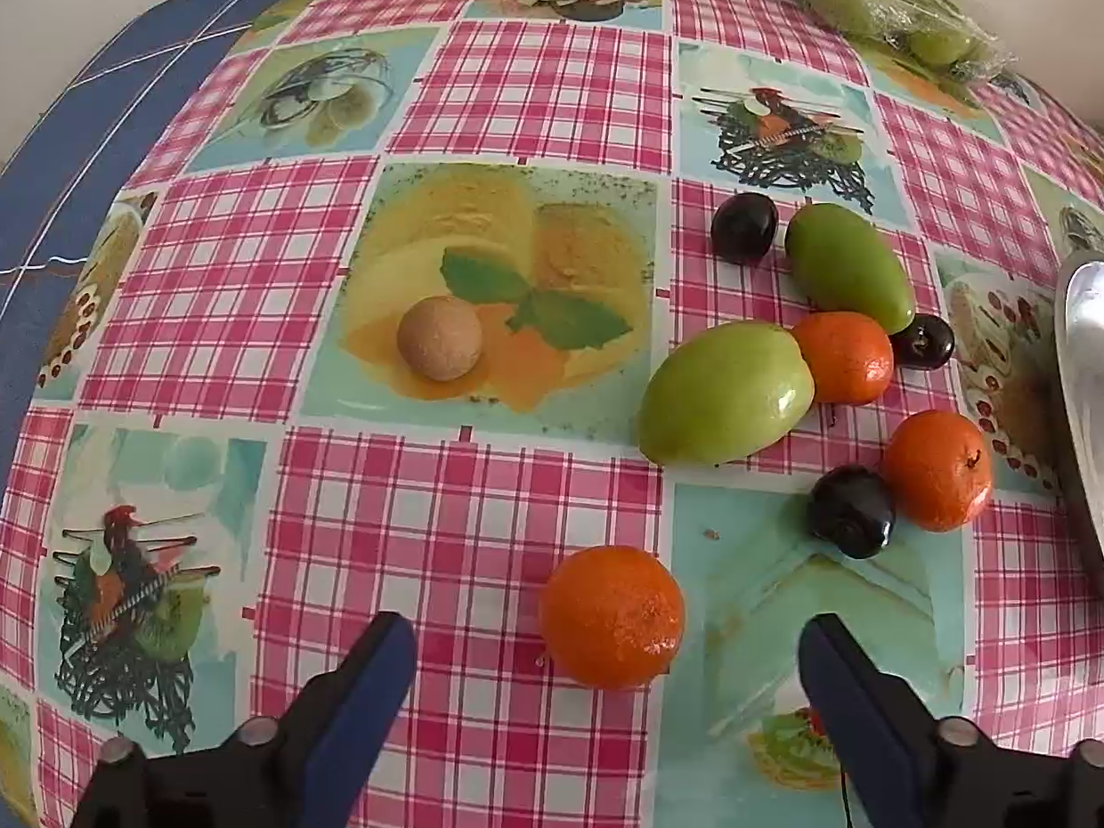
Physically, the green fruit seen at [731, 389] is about 5 centimetres in length.
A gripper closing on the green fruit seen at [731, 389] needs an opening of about 3 centimetres.
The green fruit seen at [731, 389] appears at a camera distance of 14 centimetres.
